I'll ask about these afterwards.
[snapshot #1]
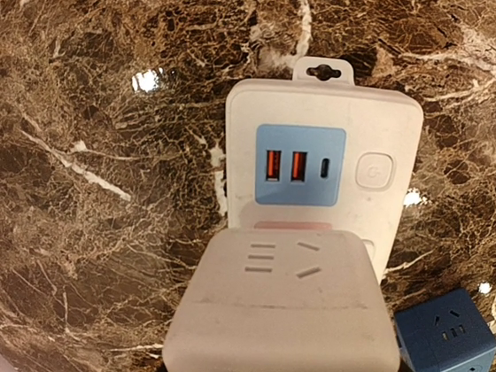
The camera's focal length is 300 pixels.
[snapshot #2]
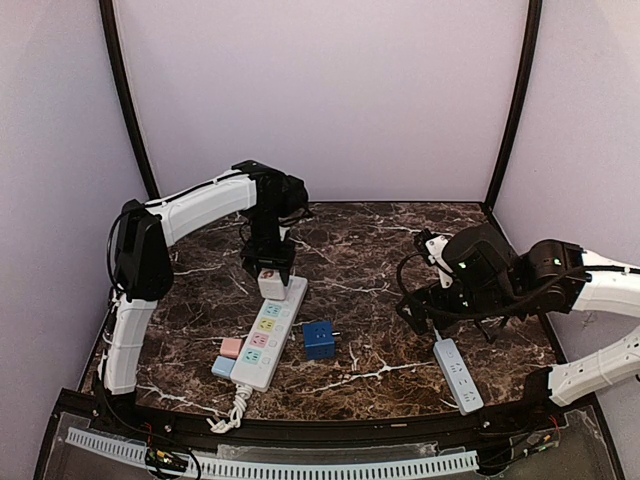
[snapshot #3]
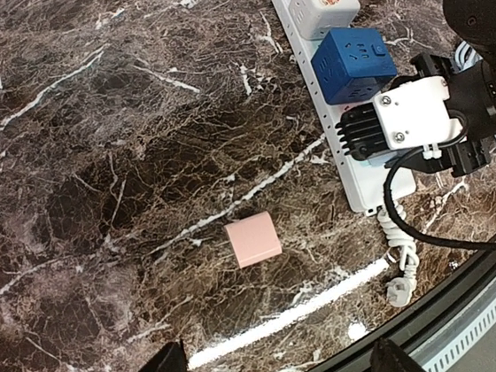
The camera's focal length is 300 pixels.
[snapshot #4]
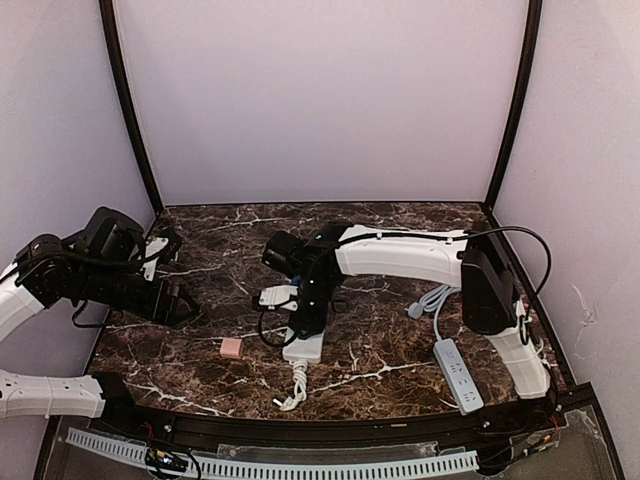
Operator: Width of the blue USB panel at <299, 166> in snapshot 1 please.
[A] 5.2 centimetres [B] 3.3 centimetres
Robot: [B]
